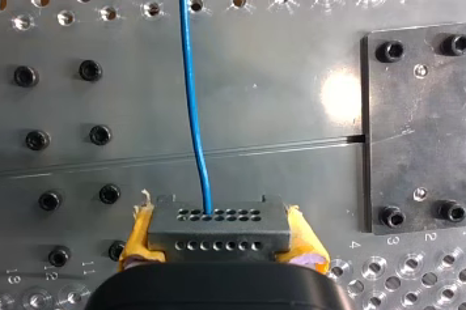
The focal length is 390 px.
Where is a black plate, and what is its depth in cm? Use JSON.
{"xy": [416, 128], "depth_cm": 19.2}
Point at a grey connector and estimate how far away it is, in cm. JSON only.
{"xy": [217, 220], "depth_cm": 11.8}
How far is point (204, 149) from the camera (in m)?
0.20
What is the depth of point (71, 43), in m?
0.18
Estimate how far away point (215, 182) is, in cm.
19.9
